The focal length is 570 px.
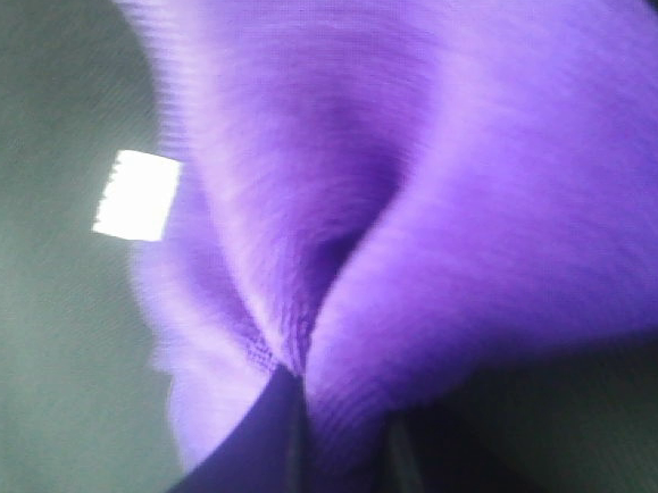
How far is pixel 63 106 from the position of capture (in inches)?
7.85

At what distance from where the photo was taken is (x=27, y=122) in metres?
0.218

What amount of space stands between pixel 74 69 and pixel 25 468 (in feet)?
0.743

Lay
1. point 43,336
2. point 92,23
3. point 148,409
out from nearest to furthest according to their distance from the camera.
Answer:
point 92,23 → point 148,409 → point 43,336

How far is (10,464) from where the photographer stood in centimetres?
32.0

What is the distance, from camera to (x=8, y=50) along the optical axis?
0.702ft

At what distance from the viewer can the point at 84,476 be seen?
0.264m

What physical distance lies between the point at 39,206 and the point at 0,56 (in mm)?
58

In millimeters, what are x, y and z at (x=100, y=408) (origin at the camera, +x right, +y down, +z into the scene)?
(-94, 66, 238)

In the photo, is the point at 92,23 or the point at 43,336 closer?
the point at 92,23

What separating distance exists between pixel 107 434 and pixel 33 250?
0.083 metres

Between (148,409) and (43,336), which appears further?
(43,336)

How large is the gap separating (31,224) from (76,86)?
74 millimetres

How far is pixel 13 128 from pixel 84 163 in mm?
50

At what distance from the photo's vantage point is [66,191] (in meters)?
0.212

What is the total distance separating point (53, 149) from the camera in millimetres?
211

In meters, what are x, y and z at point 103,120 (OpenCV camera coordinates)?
(-0.073, -0.041, 0.187)

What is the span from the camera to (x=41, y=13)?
0.194m

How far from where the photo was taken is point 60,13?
0.612 ft

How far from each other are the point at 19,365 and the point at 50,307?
56 mm

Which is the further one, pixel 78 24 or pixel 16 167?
pixel 16 167

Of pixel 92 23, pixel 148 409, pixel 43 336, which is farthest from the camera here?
pixel 43 336

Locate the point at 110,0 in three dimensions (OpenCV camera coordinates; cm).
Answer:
(-6.4, -7.3, 16.9)
